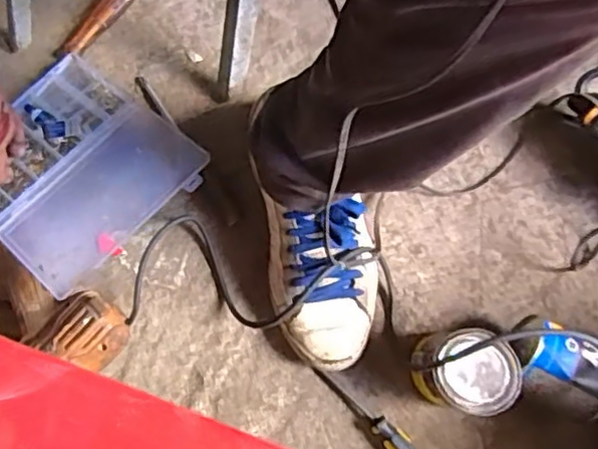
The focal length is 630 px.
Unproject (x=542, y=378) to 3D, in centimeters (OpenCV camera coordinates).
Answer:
(20.7, 13.6, 63.5)

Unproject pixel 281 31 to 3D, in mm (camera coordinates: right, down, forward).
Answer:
(-24, -226, 743)

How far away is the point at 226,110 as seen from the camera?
0.712m

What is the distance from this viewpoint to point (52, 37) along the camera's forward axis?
0.700m

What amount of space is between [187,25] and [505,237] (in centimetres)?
42.1

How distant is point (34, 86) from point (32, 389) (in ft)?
1.963

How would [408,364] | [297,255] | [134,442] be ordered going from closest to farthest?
[134,442] < [297,255] < [408,364]

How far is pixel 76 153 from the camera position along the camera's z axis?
63.1cm

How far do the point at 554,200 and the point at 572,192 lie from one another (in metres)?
0.020

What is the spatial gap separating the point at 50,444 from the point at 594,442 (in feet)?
2.071

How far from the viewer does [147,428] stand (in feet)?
0.514

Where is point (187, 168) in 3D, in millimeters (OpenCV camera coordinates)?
(-117, -59, 641)

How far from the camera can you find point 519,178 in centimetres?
74.2

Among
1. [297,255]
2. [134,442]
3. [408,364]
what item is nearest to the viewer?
[134,442]

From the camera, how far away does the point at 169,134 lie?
64.3 centimetres

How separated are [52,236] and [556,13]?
0.477 m

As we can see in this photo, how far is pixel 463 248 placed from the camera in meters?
0.719

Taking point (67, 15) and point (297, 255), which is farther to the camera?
point (67, 15)

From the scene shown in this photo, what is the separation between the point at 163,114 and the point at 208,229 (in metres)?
0.140

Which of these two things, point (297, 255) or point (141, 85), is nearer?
point (297, 255)

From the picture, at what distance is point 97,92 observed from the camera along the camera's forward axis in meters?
0.691

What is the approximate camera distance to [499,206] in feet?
2.408

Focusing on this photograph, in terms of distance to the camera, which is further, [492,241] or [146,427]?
[492,241]
